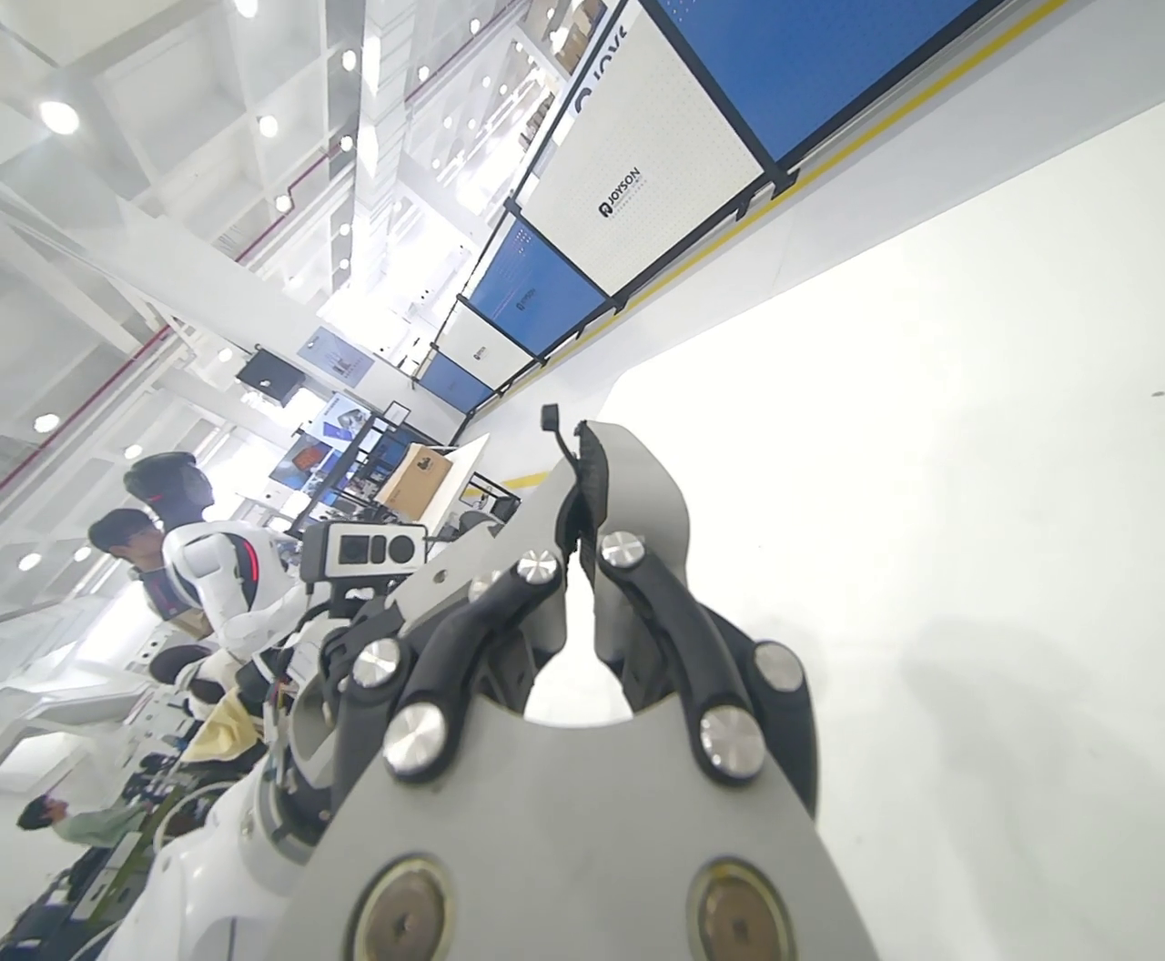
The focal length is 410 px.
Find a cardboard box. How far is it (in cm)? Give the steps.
Location: (414, 481)
Edge pixels: (394, 511), (434, 452)
Span in the image = √((434 - 394)² + (511 - 452)²) = 71 px
Actual span ≈ 29.8 cm
Depth = focal length · actual span / span in the image = 410 · 29.8 / 71 = 172.1 cm
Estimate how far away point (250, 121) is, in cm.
341.9
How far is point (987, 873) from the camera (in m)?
0.148
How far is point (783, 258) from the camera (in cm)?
182.5
